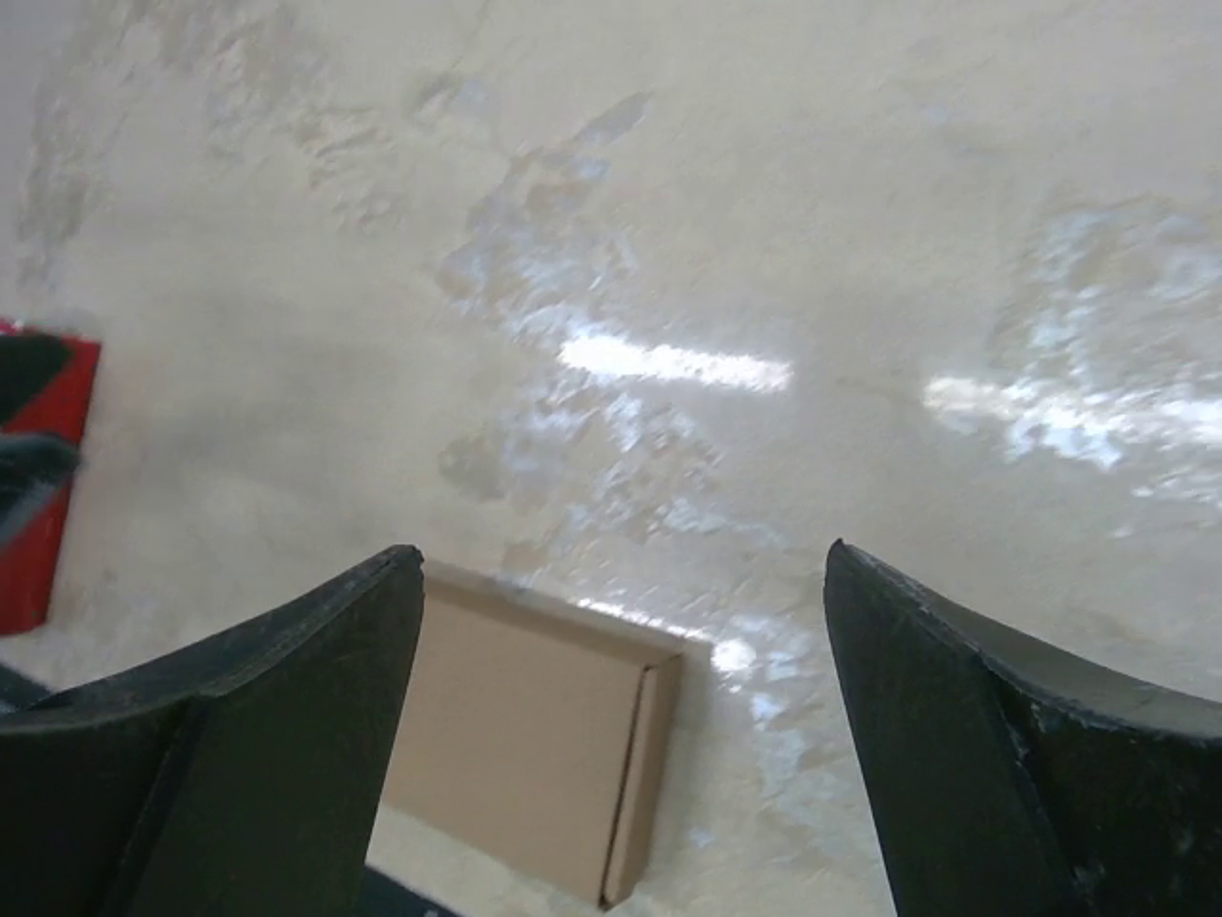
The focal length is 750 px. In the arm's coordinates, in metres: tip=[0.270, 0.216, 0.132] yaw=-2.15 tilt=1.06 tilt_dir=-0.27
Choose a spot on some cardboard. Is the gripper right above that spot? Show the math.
Cardboard: at (541, 702)
Where the gripper would land: (792, 556)
Gap right in the image ≈ -0.084 m
Gap up in the image ≈ -0.052 m
Image right, in the arm's axes = (cos(yaw), sin(yaw)) = (cos(-2.15), sin(-2.15)) = (-0.547, -0.837)
Image up, in the arm's axes = (-sin(yaw), cos(yaw)) = (0.837, -0.547)
Move = gap right × image right + gap up × image up = -0.084 × (-0.547, -0.837) + (-0.052) × (0.837, -0.547) = (0.002, 0.099) m
Target = tip + move = (0.270, 0.216) + (0.002, 0.099) = (0.272, 0.315) m
Distance to move = √(0.002² + 0.099²) = 0.099 m
Lined up (within 0.02 m)? 0.099 ≥ 0.02, so no
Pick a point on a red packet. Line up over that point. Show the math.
Red packet: at (62, 405)
Where the gripper would land: (792, 556)
Gap right in the image ≈ -0.429 m
Gap up in the image ≈ 0.088 m
Image right, in the arm's axes = (cos(yaw), sin(yaw)) = (cos(-2.15), sin(-2.15)) = (-0.547, -0.837)
Image up, in the arm's axes = (-sin(yaw), cos(yaw)) = (0.837, -0.547)
Move = gap right × image right + gap up × image up = -0.429 × (-0.547, -0.837) + 0.088 × (0.837, -0.547) = (0.308, 0.311) m
Target = tip + move = (0.270, 0.216) + (0.308, 0.311) = (0.578, 0.527) m
Distance to move = √(0.308² + 0.311²) = 0.438 m
Already lined up (within 0.02 m)? 0.438 ≥ 0.02, so no
